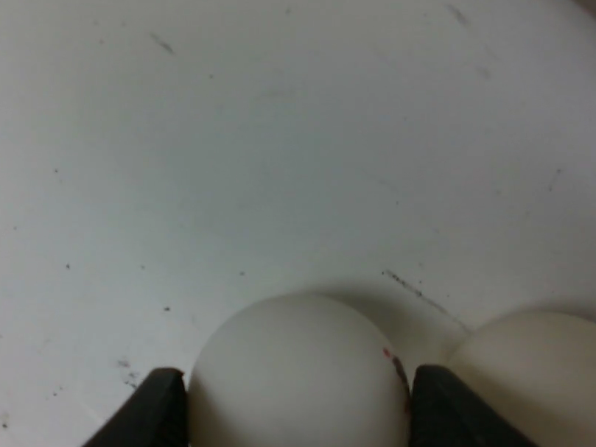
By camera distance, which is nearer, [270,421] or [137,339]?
[270,421]

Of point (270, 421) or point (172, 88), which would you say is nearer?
point (270, 421)

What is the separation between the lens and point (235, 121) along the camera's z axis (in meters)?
0.13

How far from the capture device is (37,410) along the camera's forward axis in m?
0.13

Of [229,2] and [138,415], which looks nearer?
[138,415]

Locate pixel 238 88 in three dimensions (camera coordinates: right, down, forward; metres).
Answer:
(-0.012, -0.026, 0.131)

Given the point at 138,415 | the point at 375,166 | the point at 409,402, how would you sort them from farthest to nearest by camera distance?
the point at 375,166, the point at 409,402, the point at 138,415

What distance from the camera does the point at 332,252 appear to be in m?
0.14

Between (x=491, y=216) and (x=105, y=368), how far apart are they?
85 millimetres

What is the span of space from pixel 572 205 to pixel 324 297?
5.8 centimetres

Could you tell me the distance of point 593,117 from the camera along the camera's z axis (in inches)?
5.63

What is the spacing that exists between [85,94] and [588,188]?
0.10m

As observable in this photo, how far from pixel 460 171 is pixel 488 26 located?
0.03 meters

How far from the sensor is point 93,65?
0.13 metres

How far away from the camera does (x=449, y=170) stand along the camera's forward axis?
0.457ft

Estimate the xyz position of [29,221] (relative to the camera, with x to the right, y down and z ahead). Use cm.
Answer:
(-5.2, 0.0, 12.7)

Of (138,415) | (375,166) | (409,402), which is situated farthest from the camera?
(375,166)

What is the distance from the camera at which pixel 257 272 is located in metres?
0.14

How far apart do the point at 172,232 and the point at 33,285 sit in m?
0.03

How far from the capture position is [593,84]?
0.466ft

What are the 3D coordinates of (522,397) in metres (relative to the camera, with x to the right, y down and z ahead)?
(0.042, 0.033, 0.127)

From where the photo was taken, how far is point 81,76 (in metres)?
0.13

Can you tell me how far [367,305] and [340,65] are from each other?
0.05m
